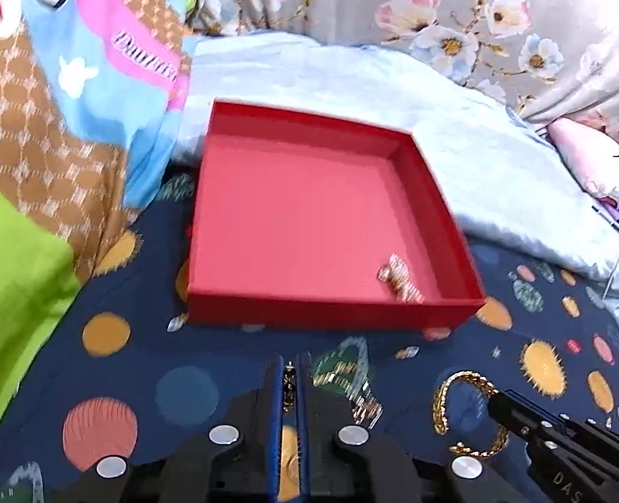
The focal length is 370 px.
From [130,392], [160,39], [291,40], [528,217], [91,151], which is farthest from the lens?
[291,40]

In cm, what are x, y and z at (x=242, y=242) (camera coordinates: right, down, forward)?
(-5.8, -0.8, 31.6)

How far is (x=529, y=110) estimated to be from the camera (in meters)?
1.054

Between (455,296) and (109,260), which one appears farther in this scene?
(455,296)

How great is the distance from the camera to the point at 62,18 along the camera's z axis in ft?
0.921

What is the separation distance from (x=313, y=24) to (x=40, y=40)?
3.042ft

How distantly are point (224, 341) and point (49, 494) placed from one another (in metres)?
0.162

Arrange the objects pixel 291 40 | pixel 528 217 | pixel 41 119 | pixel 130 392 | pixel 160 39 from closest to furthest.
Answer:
1. pixel 130 392
2. pixel 41 119
3. pixel 160 39
4. pixel 528 217
5. pixel 291 40

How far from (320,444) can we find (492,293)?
374 millimetres

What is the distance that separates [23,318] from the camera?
183 mm

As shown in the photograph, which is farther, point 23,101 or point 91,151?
point 91,151

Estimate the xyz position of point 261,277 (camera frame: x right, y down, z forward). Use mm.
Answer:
(-40, 22, 299)

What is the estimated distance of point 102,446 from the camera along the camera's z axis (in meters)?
0.166

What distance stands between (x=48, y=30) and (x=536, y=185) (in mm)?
874

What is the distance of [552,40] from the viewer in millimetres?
854

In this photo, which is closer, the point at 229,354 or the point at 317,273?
the point at 229,354

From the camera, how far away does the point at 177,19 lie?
521 mm

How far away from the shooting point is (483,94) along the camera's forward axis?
3.530 feet

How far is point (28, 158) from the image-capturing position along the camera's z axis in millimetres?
221

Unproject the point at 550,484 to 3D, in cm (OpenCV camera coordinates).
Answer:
(10.9, 10.0, 11.0)

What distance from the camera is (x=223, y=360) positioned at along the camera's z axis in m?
0.238

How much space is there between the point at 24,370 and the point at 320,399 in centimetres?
21.8

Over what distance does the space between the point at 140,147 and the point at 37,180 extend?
4.85 inches
